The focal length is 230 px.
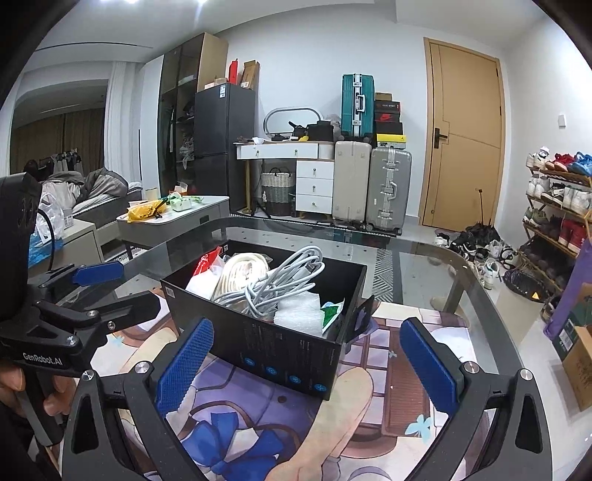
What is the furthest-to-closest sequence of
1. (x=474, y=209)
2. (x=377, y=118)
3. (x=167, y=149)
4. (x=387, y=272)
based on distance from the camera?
(x=167, y=149)
(x=474, y=209)
(x=377, y=118)
(x=387, y=272)

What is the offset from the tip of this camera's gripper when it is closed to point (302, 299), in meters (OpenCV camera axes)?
(-0.005, -0.001, 0.060)

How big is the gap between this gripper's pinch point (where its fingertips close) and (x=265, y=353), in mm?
63

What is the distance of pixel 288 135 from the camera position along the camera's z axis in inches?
77.87

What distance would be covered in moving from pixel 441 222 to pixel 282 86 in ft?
7.576

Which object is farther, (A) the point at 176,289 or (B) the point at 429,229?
(B) the point at 429,229

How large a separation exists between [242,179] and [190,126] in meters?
1.068

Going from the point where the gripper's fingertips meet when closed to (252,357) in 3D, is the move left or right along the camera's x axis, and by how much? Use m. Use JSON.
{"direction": "left", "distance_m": 0.048}

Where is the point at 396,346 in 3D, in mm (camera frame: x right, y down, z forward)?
(99, 99, 224)

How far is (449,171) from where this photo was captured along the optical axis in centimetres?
187.4

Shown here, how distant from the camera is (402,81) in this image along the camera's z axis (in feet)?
5.344

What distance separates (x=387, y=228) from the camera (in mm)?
1877

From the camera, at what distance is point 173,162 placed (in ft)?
7.851

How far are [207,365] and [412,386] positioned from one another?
19.9 centimetres

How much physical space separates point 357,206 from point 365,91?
3.435ft

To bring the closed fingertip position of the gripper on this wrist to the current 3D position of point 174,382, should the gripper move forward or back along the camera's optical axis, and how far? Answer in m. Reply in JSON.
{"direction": "back", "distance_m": 0.067}

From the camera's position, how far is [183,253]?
48.7 centimetres

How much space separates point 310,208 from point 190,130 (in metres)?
1.860

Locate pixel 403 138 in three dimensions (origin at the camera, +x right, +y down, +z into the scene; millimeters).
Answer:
(817, -1007, 1619)

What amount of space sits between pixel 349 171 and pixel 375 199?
0.328 metres

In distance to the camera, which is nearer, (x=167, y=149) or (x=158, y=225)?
(x=158, y=225)

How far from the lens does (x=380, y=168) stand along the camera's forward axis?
1696mm

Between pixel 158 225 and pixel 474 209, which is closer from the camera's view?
pixel 158 225

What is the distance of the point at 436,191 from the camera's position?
2.018 meters

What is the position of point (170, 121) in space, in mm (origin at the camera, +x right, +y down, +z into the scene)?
(-1770, -1754, 2166)

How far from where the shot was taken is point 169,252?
460 mm

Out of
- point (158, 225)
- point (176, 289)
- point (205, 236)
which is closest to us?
point (176, 289)
